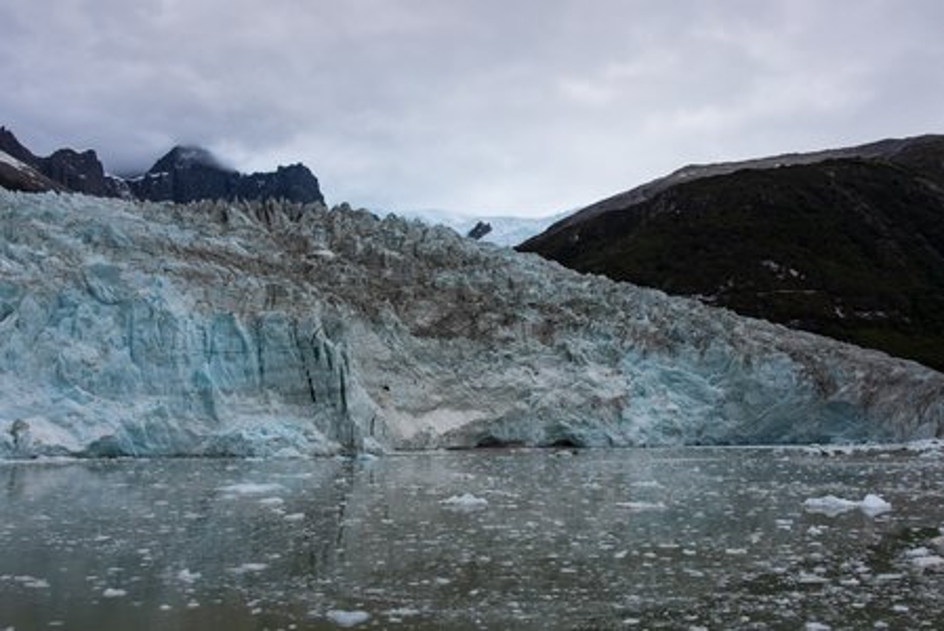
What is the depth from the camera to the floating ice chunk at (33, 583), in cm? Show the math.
Edge pixels: (17, 580), (48, 585)
Real size across the line of sight ~ 24.5 cm
Apparent size = sqrt((48 - 17)**2 + (585 - 580)**2) = 31 px
Focal length ~ 990 px
Depth = focal length * real size / apparent size = 990 * 24.5 / 31 = 782.4 cm
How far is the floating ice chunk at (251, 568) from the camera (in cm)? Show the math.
Edge pixels: (230, 570), (268, 565)
Real size across the line of sight ~ 32.2 cm
Apparent size = sqrt((268 - 230)**2 + (570 - 565)**2) = 38 px
Depth = focal length * real size / apparent size = 990 * 32.2 / 38 = 838.9 cm
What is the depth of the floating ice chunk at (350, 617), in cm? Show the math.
Edge pixels: (326, 616), (369, 617)
Real size across the line of sight ~ 29.5 cm
Apparent size = sqrt((369 - 326)**2 + (617 - 616)**2) = 43 px
Depth = focal length * real size / apparent size = 990 * 29.5 / 43 = 679.2 cm
